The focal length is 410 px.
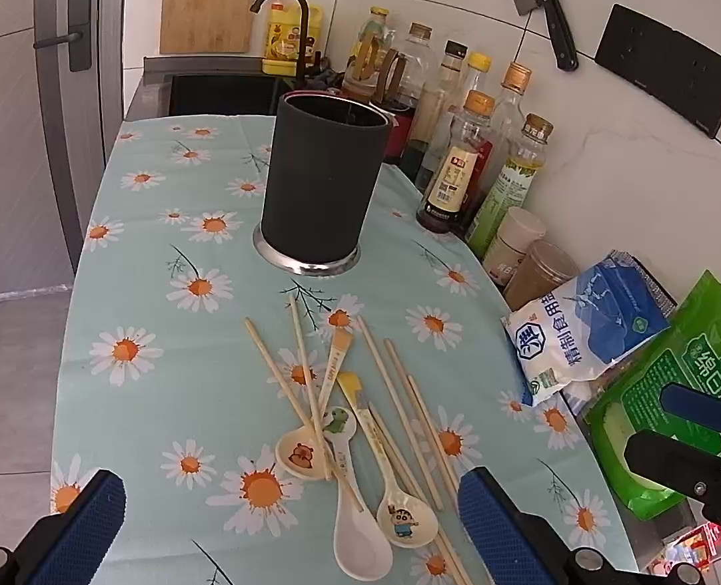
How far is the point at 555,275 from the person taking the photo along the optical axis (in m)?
0.415

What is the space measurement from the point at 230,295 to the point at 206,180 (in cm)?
23.5

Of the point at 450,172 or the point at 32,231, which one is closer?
the point at 450,172

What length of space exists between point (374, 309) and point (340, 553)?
241mm

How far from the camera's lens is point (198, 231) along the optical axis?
43.3cm

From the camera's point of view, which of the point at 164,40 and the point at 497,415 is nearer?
the point at 497,415

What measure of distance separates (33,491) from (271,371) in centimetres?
111.2

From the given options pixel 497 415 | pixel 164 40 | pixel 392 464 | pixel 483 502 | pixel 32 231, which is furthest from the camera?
pixel 32 231

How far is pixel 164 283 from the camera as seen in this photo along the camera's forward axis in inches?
14.24

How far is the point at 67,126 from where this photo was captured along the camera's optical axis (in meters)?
0.974

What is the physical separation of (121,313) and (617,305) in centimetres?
46.8

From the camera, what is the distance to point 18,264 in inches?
46.47

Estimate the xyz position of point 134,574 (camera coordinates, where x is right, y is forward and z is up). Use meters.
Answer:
(-0.132, 0.176, -0.168)

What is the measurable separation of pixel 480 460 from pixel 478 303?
0.201 meters

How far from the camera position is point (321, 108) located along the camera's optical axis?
40.4cm

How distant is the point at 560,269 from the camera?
0.420m

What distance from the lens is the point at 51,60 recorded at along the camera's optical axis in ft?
2.653

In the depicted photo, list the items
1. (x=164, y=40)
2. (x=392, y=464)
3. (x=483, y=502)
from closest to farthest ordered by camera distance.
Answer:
(x=483, y=502) → (x=392, y=464) → (x=164, y=40)

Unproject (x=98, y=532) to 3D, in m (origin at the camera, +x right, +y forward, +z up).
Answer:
(-0.064, 0.073, -0.058)

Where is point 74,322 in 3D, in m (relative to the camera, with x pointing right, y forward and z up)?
(-0.250, 0.299, -0.018)

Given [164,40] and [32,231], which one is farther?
[32,231]

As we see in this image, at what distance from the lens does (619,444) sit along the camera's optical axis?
0.330 meters

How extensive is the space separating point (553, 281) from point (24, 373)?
154.6cm
